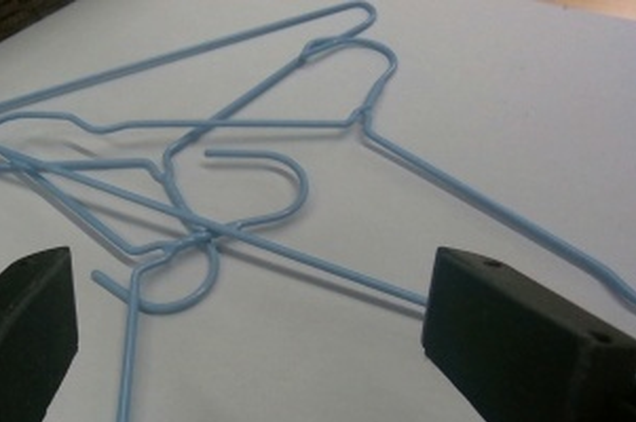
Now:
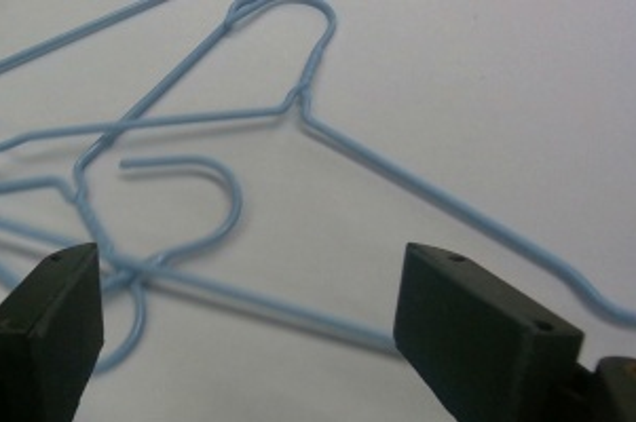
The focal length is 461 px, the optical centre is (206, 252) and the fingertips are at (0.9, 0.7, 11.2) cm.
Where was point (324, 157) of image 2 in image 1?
[381, 163]
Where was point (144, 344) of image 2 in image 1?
[214, 295]
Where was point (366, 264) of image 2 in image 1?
[415, 249]
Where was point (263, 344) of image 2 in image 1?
[320, 303]
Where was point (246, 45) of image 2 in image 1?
[316, 75]
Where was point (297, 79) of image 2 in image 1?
[361, 102]
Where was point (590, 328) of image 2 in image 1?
out of view
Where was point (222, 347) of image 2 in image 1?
[283, 302]
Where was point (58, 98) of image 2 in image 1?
[154, 100]
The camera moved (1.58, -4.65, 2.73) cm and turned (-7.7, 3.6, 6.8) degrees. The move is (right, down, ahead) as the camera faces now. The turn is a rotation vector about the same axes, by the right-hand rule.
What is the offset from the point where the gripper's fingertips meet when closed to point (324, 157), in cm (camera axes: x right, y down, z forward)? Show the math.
Match in image 1: (381, 163)
Lens distortion: small
Without the rotation = (381, 163) rotated by (7.7, -3.6, -6.8) degrees = (339, 80)
Parallax in y = 80 - 157 = -77 px
Pixels from centre = 80 - 252 = -172 px
Depth = (focal length * move down - pixels from centre * move ahead) / parallax = (461 * (-4.65) - (-172) * 2.73) / (-77) = (-2143.65 - (-469.56)) / (-77) = -1674.09 / (-77) = 21.7 cm
Right of the camera = (x - centre x) * depth / focal length = (324 - 206) * 21.7 / 461 = 5.6 cm
Down from the camera = (y - centre y) * depth / focal length = (157 - 252) * 21.7 / 461 = -4.5 cm
From the fingertips = (right, down, depth) - fingertips = (5.6, -4.5, 21.7) - (0.9, 0.7, 11.2) = (4.7, -5.2, 10.5) cm
Between the fingers? no
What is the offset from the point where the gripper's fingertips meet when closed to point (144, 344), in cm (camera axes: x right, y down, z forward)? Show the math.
Match in image 1: (214, 295)
Lens distortion: small
Without the rotation = (214, 295) rotated by (7.7, -3.6, -6.8) degrees = (186, 234)
Parallax in y = 234 - 344 = -110 px
Pixels from centre = 234 - 252 = -18 px
Depth = (focal length * move down - pixels from centre * move ahead) / parallax = (461 * (-4.65) - (-18) * 2.73) / (-110) = (-2143.65 - (-49.14)) / (-110) = -2094.51 / (-110) = 19.0 cm
Right of the camera = (x - centre x) * depth / focal length = (144 - 206) * 19.0 / 461 = -2.6 cm
Down from the camera = (y - centre y) * depth / focal length = (344 - 252) * 19.0 / 461 = 3.8 cm
From the fingertips = (right, down, depth) - fingertips = (-2.6, 3.8, 19.0) - (0.9, 0.7, 11.2) = (-3.5, 3.1, 7.8) cm
Between the fingers? no
